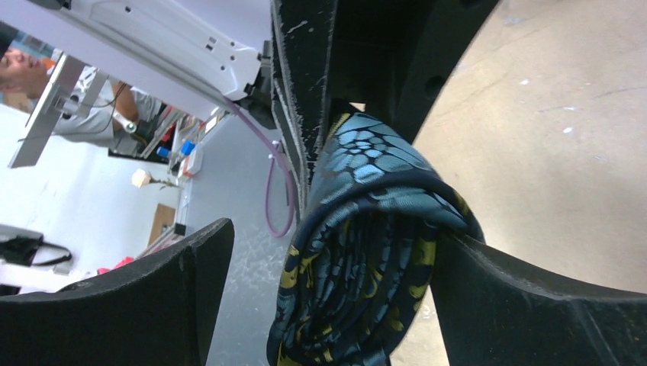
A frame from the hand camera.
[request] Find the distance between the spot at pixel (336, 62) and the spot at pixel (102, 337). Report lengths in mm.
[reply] 110
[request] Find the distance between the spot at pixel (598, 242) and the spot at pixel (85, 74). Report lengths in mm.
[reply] 1357
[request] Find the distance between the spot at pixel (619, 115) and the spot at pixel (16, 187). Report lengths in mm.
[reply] 2842
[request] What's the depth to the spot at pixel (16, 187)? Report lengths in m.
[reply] 2.058
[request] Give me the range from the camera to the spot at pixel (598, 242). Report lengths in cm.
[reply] 24.4
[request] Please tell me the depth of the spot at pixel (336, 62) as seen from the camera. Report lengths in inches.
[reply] 5.0
